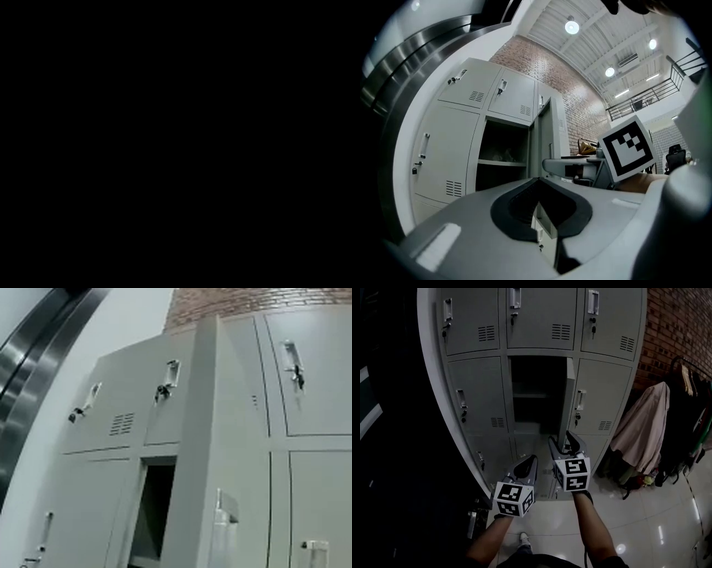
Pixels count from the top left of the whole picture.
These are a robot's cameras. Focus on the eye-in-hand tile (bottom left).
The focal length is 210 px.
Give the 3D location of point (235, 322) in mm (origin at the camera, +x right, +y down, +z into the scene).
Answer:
(172, -311, 593)

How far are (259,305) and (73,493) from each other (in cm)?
159.2

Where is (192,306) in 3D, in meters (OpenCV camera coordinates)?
(0.135, -1.000, 1.664)

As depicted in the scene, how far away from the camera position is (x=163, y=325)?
63.50 inches

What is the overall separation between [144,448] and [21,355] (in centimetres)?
70.6

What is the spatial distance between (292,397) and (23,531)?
0.732 meters

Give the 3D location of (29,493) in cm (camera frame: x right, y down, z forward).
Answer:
(-41.9, 16.6, 48.9)

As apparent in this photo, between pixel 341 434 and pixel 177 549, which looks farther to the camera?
pixel 341 434

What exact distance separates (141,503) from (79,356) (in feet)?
2.097

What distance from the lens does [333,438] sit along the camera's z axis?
30.8cm

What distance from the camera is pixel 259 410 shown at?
1.299 ft

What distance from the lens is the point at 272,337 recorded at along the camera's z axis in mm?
504

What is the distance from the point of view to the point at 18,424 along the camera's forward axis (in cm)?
49.6

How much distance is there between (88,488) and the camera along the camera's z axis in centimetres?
45.3

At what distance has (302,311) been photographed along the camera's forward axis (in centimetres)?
52.7

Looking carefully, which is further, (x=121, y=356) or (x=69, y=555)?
(x=121, y=356)

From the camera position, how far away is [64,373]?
0.688 meters

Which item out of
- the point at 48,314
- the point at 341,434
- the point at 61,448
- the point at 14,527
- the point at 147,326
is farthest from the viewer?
the point at 147,326

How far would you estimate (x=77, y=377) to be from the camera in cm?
74.1

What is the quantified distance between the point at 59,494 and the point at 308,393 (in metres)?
0.623

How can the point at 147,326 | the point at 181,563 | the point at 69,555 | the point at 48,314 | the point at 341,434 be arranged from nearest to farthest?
the point at 181,563
the point at 341,434
the point at 69,555
the point at 48,314
the point at 147,326

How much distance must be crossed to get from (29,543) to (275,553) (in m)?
0.597

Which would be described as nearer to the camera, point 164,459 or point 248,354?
point 164,459
